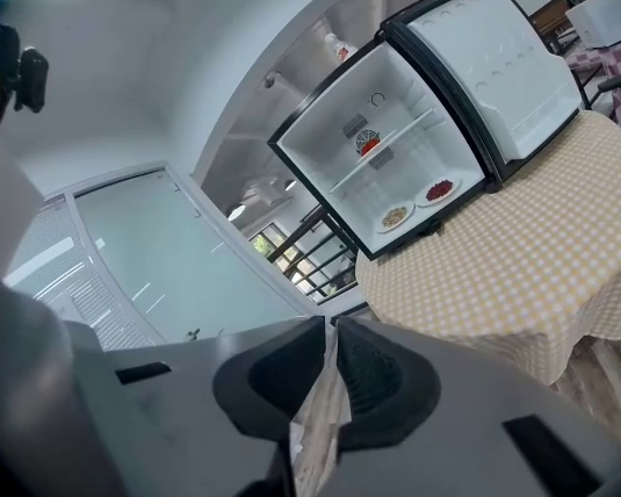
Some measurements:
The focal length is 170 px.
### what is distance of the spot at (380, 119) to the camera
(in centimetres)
47.6 cm.

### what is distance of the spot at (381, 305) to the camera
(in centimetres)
42.5 cm.

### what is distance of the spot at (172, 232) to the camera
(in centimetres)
137.8 cm.

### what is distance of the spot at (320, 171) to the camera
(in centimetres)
54.5 cm.

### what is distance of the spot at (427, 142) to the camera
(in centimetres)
45.8 cm.

